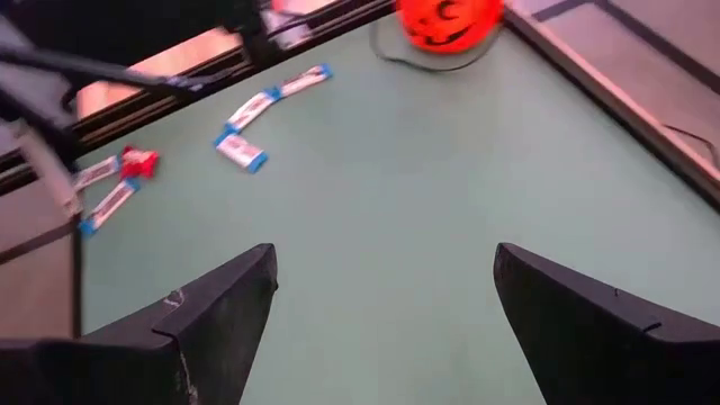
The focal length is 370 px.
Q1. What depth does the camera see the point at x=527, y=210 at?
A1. 43.5 cm

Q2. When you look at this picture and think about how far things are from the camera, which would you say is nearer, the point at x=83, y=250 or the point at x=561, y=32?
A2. the point at x=83, y=250

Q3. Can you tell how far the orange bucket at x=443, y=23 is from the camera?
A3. 50.7 cm

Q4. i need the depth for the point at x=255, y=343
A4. 9.1 cm

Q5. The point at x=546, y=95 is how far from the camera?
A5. 50.4 cm

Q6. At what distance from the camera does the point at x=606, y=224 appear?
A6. 41.0 cm

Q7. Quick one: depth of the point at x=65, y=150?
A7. 59.4 cm

